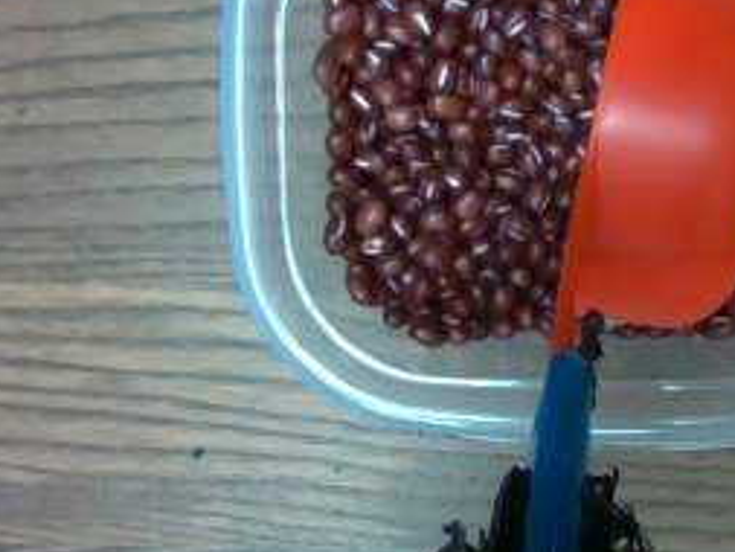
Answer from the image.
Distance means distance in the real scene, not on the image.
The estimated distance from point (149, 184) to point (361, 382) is 10.9 cm.
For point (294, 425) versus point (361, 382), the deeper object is point (294, 425).
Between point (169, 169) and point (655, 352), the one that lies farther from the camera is point (169, 169).
